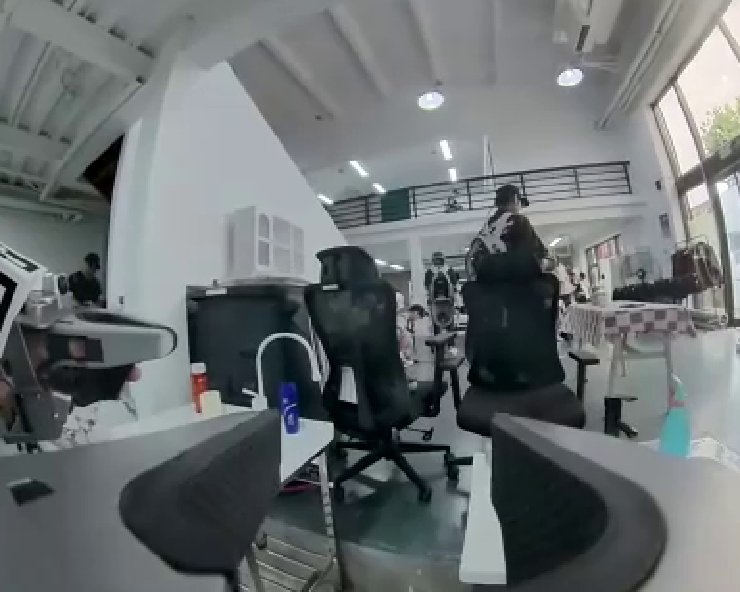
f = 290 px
> How far does the surface at <248, 352> sit from the surface at <469, 120>?
~7.13 meters.
> Give the depth of the surface at <437, 446> relative to the camera.
~1.48 meters.
> Please determine how far apart the surface at <437, 446> and the surface at <337, 271> are.
~1.09 meters.
> dist the surface at <310, 62> to the surface at <393, 414>?
~7.21 meters.
> How much distance separates the camera from the surface at <469, 120>?
~6.01 meters.
> What's the depth of the surface at <337, 271> in this frame?
~1.20 meters.
> What's the depth of the surface at <310, 62> in this frame?
~5.32 meters.
